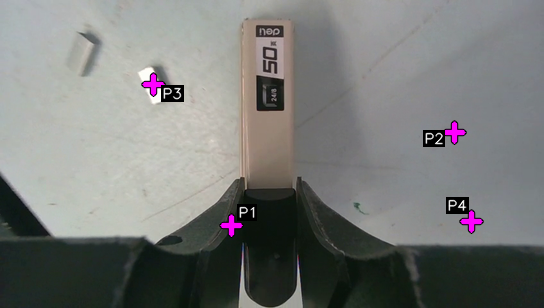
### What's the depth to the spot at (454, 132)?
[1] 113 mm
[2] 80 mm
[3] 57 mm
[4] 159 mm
[4] 159 mm

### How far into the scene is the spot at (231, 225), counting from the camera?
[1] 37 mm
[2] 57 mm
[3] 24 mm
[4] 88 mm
[4] 88 mm

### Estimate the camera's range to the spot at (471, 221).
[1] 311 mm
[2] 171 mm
[2] 171 mm

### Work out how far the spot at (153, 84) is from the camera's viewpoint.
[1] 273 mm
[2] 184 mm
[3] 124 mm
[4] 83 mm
[2] 184 mm

